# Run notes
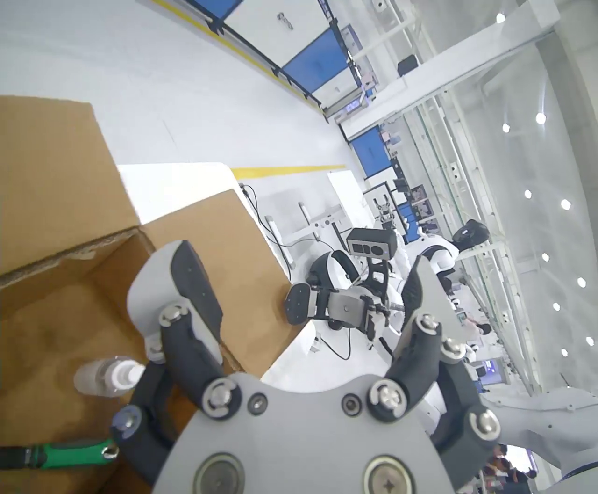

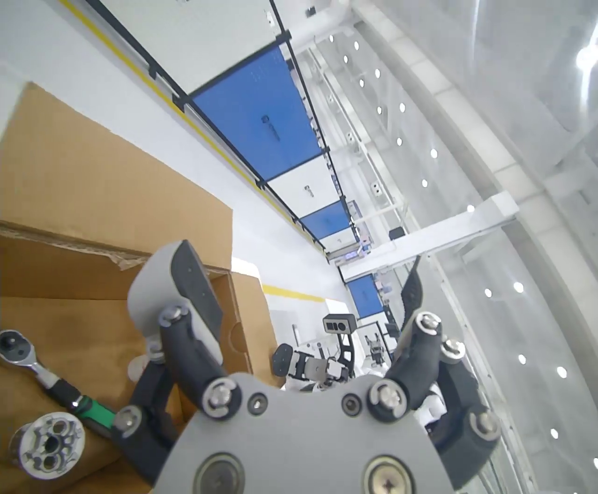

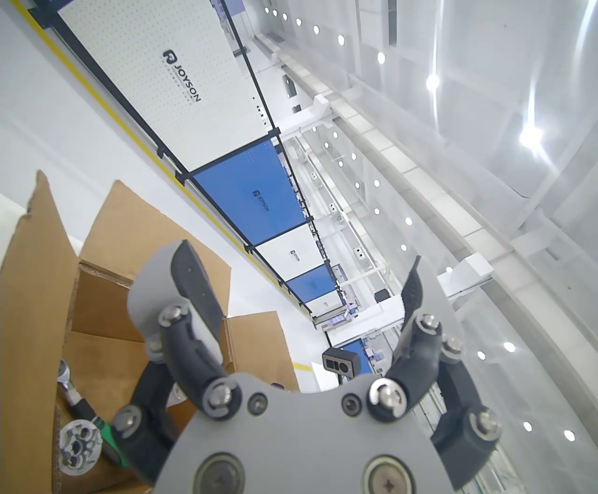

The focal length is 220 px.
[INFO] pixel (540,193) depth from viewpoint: 3.48 m
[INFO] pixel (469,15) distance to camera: 3.12 m
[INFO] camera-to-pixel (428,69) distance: 4.27 m
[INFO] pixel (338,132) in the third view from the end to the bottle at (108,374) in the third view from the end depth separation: 5.49 m
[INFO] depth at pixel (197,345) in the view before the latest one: 0.07 m
